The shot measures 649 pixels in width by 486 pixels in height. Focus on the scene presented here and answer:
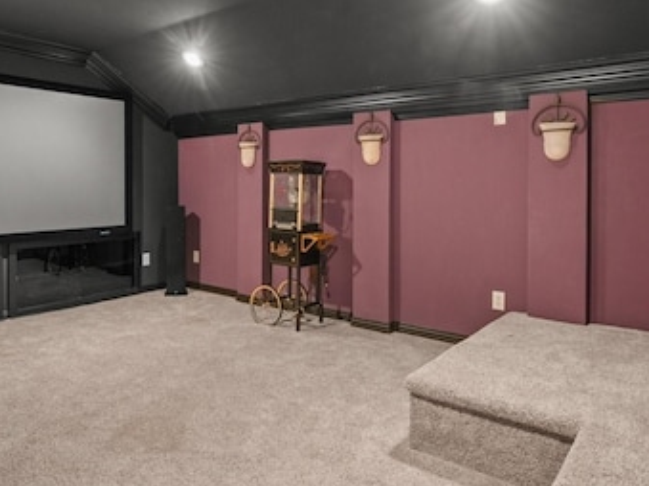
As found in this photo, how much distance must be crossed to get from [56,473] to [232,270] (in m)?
3.47

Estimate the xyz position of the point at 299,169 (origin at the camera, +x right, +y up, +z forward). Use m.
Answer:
(-0.21, 0.62, 4.48)

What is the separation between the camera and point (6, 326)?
177 inches

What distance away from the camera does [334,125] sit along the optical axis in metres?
4.79

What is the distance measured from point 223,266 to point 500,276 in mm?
2965

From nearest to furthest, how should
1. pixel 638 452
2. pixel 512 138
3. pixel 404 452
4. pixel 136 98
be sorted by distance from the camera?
pixel 638 452, pixel 404 452, pixel 512 138, pixel 136 98

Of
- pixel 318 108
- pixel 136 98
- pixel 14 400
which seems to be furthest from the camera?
pixel 136 98

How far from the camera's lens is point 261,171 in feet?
17.3

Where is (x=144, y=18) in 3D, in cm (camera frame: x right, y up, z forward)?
(-138, 173, 399)

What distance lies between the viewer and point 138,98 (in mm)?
5633

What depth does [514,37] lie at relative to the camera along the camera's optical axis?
11.1 ft

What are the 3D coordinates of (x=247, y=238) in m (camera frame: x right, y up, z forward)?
(-0.77, 0.06, 5.40)

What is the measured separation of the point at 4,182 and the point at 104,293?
1.45 m

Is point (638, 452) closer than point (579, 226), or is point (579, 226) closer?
point (638, 452)

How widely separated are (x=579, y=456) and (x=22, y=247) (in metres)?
4.64

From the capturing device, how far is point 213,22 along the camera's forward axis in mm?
4009

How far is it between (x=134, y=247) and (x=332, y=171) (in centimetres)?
243

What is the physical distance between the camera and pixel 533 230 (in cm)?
370

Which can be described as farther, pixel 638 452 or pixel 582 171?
pixel 582 171

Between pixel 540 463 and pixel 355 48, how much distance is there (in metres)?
2.88

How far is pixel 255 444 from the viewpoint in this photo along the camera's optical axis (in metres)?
2.62

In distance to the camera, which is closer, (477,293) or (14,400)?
(14,400)

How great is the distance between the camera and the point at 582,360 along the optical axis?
2.82 m
